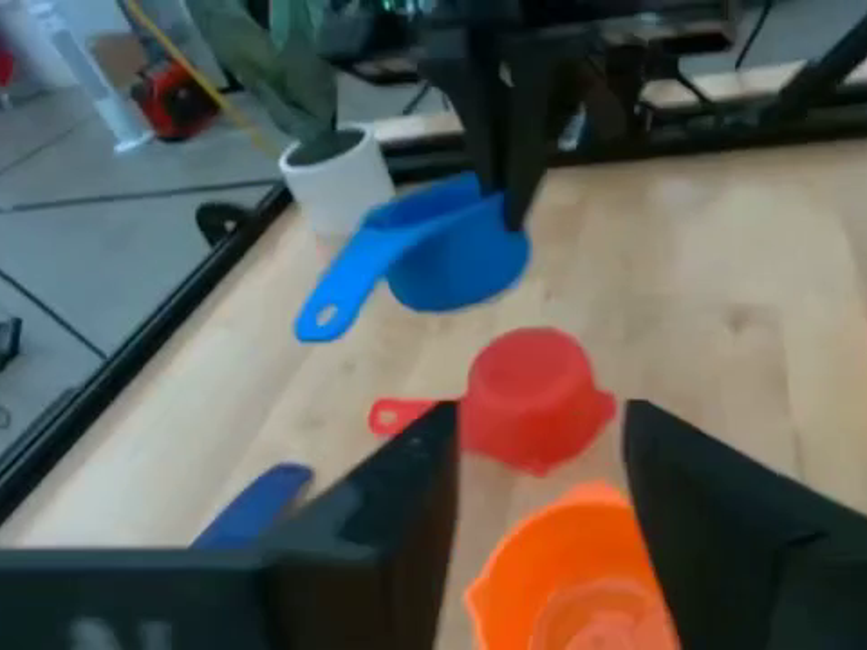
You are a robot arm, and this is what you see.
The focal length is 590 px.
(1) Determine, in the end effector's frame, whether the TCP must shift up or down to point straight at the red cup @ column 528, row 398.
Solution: In the end effector's frame, pointing straight at the red cup @ column 528, row 398 requires the gripper to move down.
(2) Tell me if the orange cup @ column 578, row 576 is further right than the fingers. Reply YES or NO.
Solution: YES
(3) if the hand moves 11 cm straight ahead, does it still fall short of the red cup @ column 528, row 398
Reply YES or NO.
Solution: YES
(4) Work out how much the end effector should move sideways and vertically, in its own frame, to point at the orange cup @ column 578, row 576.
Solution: Move 1.1 in to the right and 5.4 in down.
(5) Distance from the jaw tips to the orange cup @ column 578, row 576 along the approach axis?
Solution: 4.4 in in the pointing direction.
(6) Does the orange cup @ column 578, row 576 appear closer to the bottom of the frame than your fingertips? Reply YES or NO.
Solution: YES.
